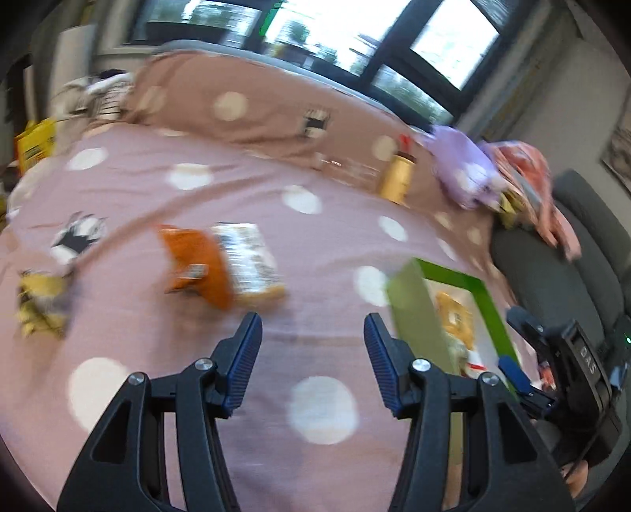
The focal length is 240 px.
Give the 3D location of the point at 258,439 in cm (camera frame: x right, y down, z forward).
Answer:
(-4.8, 14.9, 15.3)

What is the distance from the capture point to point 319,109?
486 mm

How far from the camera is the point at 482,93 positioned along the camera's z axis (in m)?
0.969

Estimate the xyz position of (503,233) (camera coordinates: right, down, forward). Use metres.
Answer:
(0.761, -0.100, 0.765)

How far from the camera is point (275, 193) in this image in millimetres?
384

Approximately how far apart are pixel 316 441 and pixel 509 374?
208 millimetres

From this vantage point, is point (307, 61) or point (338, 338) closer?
point (338, 338)

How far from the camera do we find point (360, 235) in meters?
0.415

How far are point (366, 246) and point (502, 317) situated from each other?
49.2cm

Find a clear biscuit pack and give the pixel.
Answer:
[249,260]

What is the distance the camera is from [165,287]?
205mm

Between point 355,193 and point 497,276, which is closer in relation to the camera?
point 355,193

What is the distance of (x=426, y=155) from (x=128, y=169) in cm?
69.6

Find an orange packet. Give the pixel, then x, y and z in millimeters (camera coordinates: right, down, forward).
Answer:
[197, 268], at (-98, 9, 183)

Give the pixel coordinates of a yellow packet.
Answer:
(40, 307)

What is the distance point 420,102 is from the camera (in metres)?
1.121

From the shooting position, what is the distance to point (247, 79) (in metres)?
0.408

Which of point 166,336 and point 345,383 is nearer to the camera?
point 166,336

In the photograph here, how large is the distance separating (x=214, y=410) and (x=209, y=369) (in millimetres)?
15

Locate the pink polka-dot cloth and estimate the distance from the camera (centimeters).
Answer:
(316,252), 33.6 centimeters

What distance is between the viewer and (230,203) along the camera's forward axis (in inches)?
12.70
